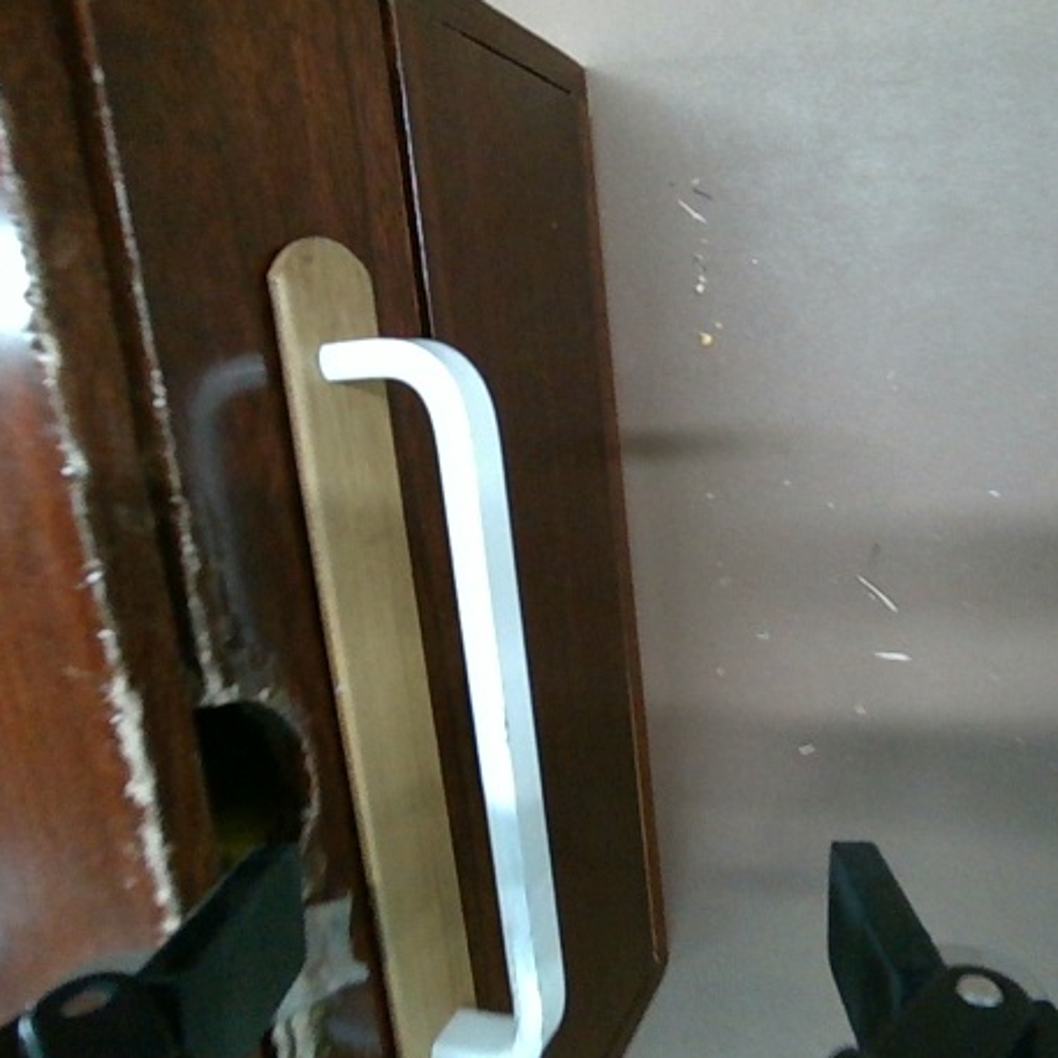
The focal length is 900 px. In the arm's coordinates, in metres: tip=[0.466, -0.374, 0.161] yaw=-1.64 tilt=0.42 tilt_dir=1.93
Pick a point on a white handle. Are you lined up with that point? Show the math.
White handle: at (480, 1047)
Spot straight below the gripper: (775, 595)
Offset right in the picture ≈ -0.029 m
Offset up in the picture ≈ -0.058 m
Picture right, in the arm's axes = (cos(yaw), sin(yaw)) = (cos(-1.64), sin(-1.64)) = (-0.069, -0.998)
Picture up, in the arm's axes = (-sin(yaw), cos(yaw)) = (0.998, -0.069)
Move = offset right * picture right + offset up * picture up = -0.029 * (-0.069, -0.998) + (-0.058) * (0.998, -0.069) = (-0.056, 0.033) m
New position = tip + move = (0.466, -0.374) + (-0.056, 0.033) = (0.410, -0.341) m
Distance to move = sqrt((-0.056)^2 + 0.033^2) = 0.065 m
Lined up (within 0.02 m)? 0.065 >= 0.02, so no
